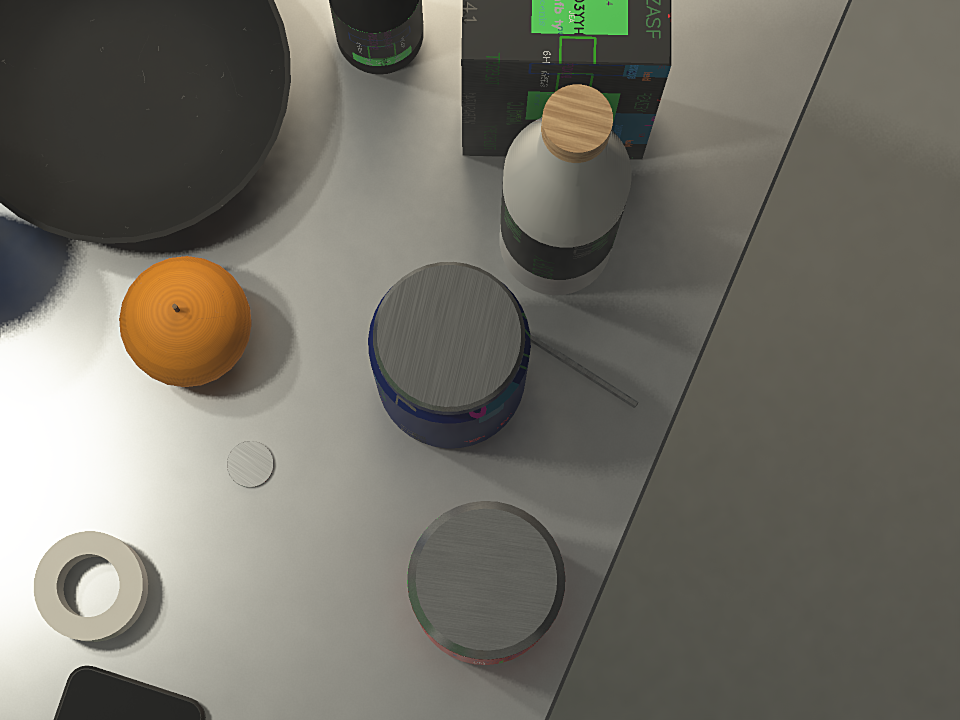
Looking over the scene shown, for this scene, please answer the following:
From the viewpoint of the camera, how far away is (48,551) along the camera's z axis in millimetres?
1073

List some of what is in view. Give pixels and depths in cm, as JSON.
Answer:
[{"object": "bottle", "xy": [564, 193], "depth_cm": 94.9}]

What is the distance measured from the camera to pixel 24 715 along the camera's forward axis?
1.077m

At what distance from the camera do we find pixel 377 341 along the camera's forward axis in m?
0.989

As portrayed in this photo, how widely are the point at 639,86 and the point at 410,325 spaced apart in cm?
15.7

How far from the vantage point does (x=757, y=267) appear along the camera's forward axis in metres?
1.921

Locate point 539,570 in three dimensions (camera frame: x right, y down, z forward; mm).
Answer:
(28, 98, 981)

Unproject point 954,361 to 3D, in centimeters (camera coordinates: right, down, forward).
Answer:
(43.0, 0.1, 190.8)

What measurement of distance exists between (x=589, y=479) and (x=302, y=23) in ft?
0.957

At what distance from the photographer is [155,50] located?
3.717ft

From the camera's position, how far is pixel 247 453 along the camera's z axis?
109.9 centimetres

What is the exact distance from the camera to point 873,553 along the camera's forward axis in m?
1.878

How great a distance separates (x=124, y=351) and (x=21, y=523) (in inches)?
4.10

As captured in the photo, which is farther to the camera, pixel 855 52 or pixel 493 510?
pixel 855 52

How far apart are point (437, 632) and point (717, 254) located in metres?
0.274

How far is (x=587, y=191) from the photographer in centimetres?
94.9

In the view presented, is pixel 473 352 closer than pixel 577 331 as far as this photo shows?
Yes

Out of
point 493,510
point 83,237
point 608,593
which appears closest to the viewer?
point 493,510
